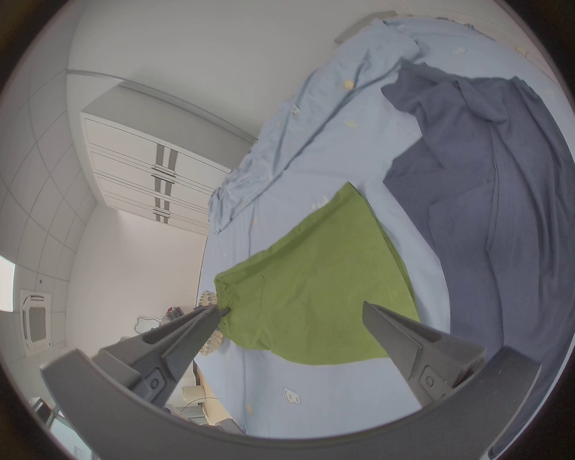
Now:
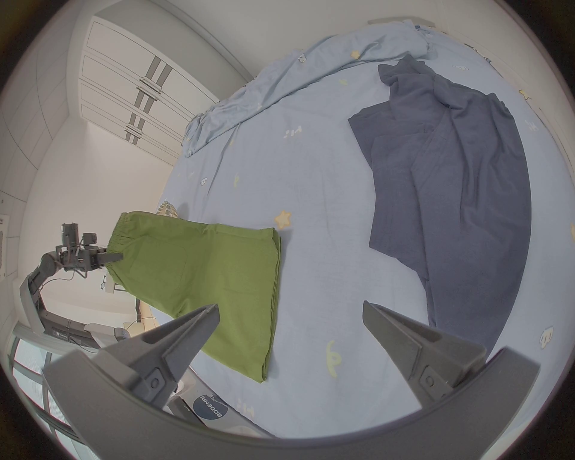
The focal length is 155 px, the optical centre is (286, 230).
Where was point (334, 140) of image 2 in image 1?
[376, 216]
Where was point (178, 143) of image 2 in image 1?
[206, 216]
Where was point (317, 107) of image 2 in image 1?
[336, 166]
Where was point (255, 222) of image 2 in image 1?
hidden
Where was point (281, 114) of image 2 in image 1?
[297, 182]
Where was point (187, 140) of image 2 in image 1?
[213, 216]
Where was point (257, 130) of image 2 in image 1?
[278, 206]
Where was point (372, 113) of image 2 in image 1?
[411, 164]
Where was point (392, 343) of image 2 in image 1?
on the gripper
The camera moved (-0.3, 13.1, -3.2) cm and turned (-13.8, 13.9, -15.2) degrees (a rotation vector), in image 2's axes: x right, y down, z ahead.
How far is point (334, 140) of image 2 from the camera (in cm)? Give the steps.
In image 1: (376, 216)
Lens distortion: too large to triangulate
Depth by eye ≈ 27.6 cm
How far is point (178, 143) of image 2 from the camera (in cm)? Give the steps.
In image 1: (206, 216)
Lens distortion: too large to triangulate
Depth by eye ≈ 146.4 cm
